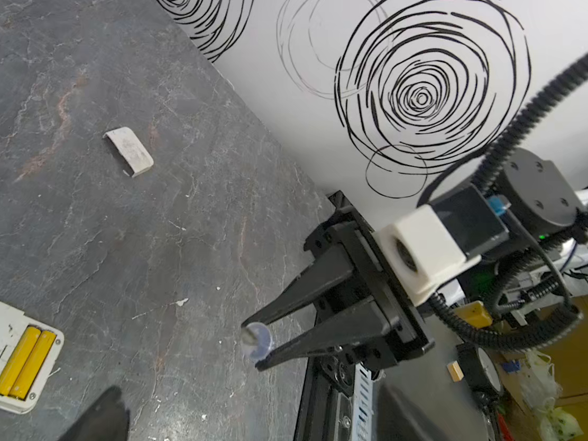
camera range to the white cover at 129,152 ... 38.6 cm
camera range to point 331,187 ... 79.8 cm
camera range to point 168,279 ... 36.8 cm
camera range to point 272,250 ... 52.8 cm
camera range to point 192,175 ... 46.3 cm
